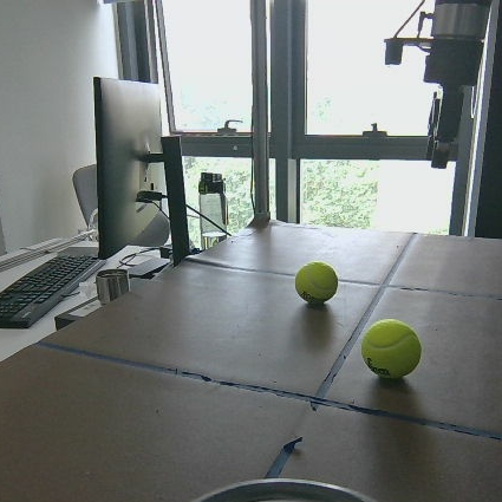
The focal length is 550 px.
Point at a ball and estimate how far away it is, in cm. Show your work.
Location: (392, 347)
Edge pixels: (362, 349), (421, 349)
Size in the image = 421 - 362 = 59 px
True size: about 6.5 cm
Distance = focal length * true size / size in the image = 550 * 6.5 / 59 = 60.6 cm
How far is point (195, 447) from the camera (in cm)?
52.1
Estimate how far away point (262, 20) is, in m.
1.31
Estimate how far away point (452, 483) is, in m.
0.47
